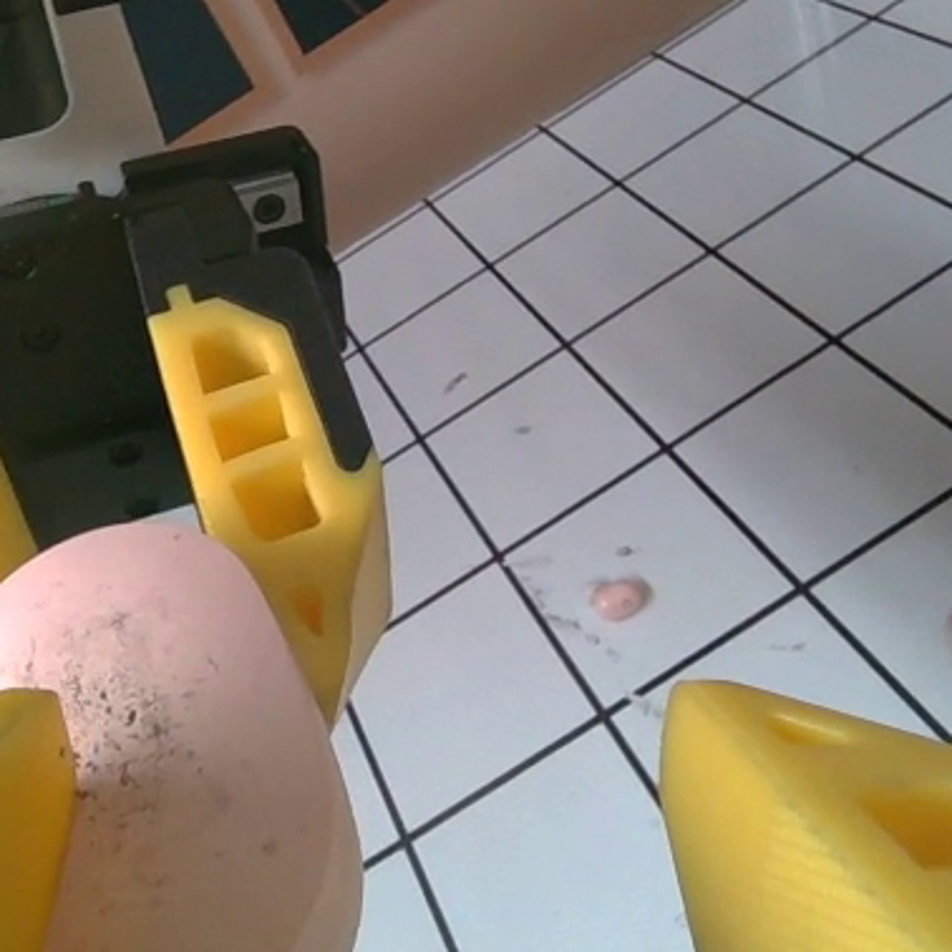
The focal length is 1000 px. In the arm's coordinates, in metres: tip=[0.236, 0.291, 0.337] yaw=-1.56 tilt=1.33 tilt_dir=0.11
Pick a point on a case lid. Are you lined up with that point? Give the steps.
Case lid: at (180, 741)
Spot straight below the gripper: (370, 748)
Error right in the picture ≈ -0.017 m
Error up in the picture ≈ 0.001 m
Picture right, in the arm's axes = (cos(yaw), sin(yaw)) = (cos(-1.56), sin(-1.56)) = (0.011, -1.000)
Picture up, in the arm's axes = (-sin(yaw), cos(yaw)) = (1.000, 0.011)
Move = error right × picture right + error up × picture up = -0.017 × (0.011, -1.000) + 0.001 × (1.000, 0.011) = (0.001, 0.017) m
Goal = tip + move = (0.236, 0.291) + (0.001, 0.017) = (0.237, 0.308) m
Distance to move = √(0.001² + 0.017²) = 0.017 m
Lined up (within 0.02 m)? 0.017 < 0.02, so yes
